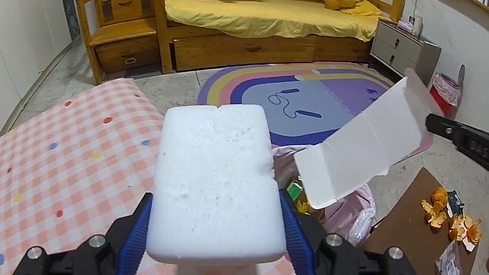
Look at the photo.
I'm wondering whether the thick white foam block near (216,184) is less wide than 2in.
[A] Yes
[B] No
B
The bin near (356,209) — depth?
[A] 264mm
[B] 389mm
B
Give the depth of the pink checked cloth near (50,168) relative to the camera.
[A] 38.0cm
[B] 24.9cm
B
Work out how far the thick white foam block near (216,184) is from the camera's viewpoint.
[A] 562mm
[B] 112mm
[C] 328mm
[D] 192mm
B
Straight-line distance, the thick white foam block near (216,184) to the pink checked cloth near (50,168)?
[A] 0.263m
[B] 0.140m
A
